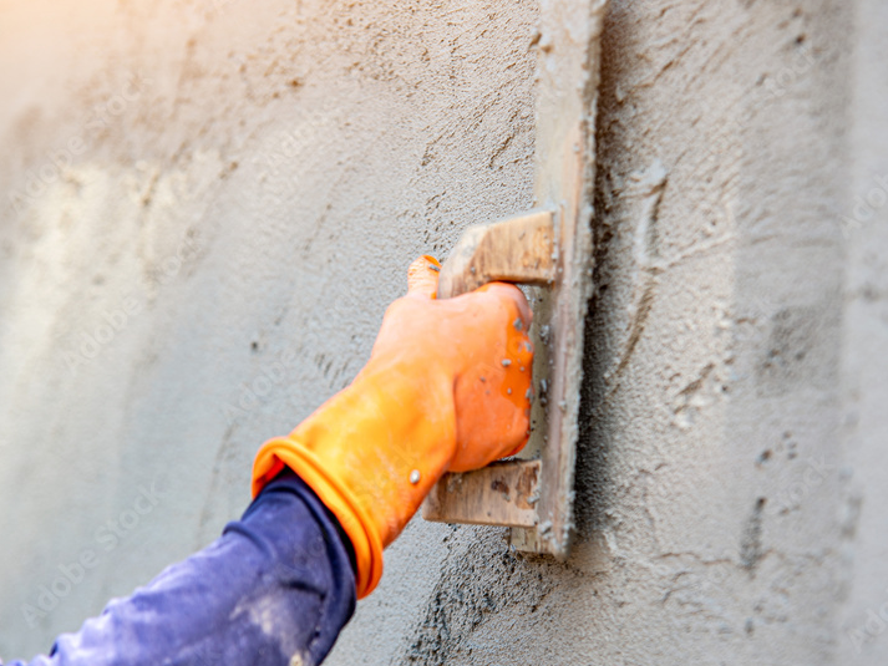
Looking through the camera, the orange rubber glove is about 63 cm away.
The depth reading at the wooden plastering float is 70 cm.
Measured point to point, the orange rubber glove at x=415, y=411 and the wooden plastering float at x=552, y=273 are 13 cm apart.
